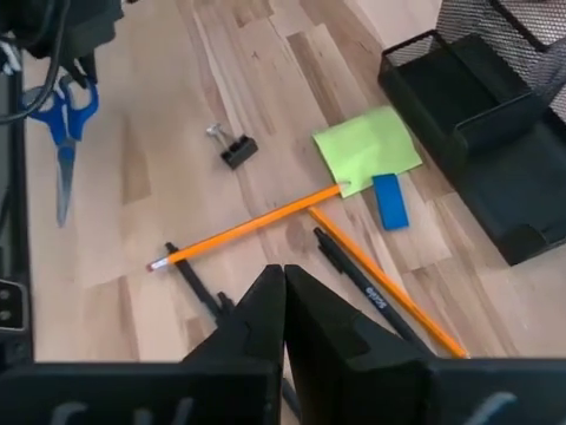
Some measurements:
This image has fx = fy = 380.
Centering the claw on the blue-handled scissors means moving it 19.8 centimeters to the left and 2.7 centimeters up.
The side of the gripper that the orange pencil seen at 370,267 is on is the right.
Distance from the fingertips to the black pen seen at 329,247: 20.9 centimeters.
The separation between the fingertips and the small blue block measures 24.0 centimeters.
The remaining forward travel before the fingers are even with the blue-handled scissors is 29.5 centimeters.
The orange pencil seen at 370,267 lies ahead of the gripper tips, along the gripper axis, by 17.3 centimeters.
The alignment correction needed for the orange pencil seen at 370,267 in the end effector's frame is 8.3 centimeters to the right and 9.0 centimeters down.
